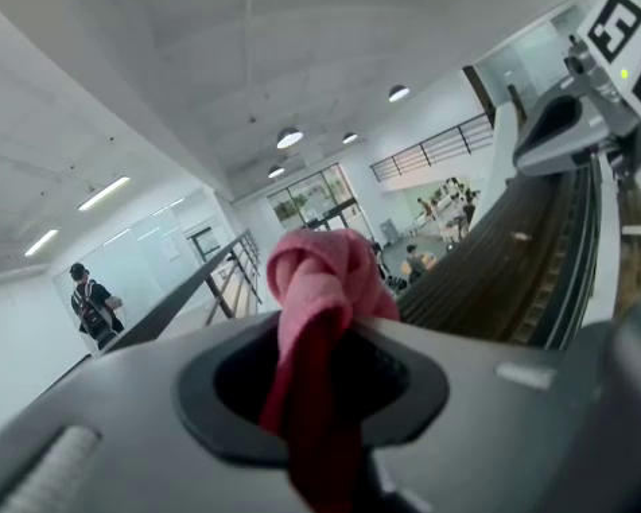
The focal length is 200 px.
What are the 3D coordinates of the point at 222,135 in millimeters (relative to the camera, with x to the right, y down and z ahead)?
(-2409, -2918, 4029)

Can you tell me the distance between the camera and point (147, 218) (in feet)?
11.507

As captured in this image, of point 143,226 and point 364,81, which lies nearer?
point 143,226

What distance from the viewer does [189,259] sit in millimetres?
3920

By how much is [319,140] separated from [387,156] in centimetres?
291.0

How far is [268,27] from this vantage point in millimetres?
1684

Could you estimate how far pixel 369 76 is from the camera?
13.683ft

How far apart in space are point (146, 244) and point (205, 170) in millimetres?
2677

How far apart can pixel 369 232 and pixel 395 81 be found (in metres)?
6.043

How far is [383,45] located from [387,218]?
6843 mm

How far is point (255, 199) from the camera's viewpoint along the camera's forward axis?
275.13 inches

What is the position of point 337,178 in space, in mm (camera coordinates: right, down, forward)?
(766, -3314, 8209)

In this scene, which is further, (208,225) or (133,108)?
(208,225)

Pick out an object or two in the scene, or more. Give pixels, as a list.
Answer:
- person (90,300)

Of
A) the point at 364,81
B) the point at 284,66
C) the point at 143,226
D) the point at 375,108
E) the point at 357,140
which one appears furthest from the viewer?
the point at 357,140

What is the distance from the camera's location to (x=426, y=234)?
27.054 ft

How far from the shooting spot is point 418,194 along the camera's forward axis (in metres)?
8.630

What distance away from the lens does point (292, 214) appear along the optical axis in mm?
7799
